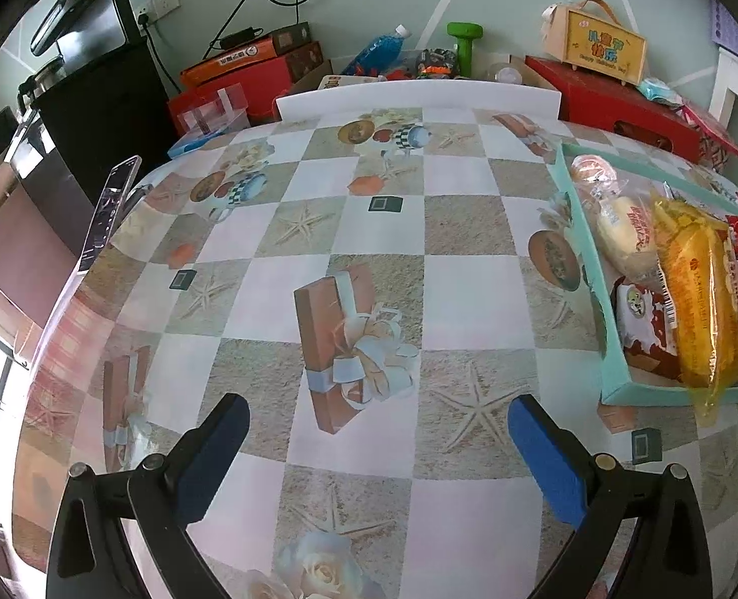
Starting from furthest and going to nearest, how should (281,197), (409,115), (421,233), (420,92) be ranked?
(420,92)
(409,115)
(281,197)
(421,233)

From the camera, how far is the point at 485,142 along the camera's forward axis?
27.3cm

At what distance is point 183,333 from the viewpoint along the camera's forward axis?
19.2 centimetres

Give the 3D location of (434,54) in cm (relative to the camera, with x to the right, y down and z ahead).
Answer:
(12.6, -48.8, 45.9)

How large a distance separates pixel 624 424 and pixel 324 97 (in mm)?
478

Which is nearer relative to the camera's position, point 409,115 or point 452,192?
point 452,192

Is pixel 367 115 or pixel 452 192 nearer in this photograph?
pixel 452 192

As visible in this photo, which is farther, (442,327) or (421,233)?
(421,233)

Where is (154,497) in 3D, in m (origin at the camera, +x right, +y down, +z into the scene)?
(-0.050, 0.045, 0.047)

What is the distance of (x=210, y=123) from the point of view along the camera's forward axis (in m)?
0.436

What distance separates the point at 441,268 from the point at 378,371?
0.077m

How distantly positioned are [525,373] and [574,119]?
1.475 ft

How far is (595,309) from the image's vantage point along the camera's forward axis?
6.05 inches

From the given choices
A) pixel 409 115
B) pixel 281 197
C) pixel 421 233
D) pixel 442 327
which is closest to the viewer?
pixel 442 327

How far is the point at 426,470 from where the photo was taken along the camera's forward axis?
0.407 ft

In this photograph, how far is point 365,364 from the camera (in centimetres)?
16.0

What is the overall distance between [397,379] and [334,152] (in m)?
0.245

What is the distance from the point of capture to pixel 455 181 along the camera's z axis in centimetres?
24.1

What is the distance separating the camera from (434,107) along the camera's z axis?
322 millimetres

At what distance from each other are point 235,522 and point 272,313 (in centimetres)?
12.8

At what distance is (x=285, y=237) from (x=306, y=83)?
0.424 m

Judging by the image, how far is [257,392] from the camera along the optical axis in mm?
159

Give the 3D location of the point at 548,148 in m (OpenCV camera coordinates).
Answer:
(0.189, -0.163, 0.259)
